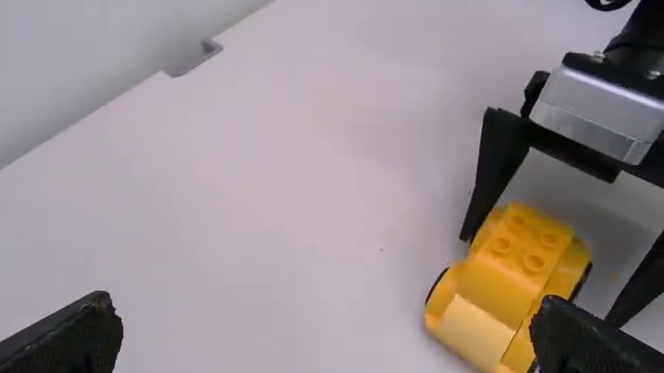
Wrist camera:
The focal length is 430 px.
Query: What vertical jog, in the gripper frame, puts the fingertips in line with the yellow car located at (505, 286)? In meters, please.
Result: 0.072 m down
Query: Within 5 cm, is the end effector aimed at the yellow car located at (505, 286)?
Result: no
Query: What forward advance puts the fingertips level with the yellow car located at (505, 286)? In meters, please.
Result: 0.089 m
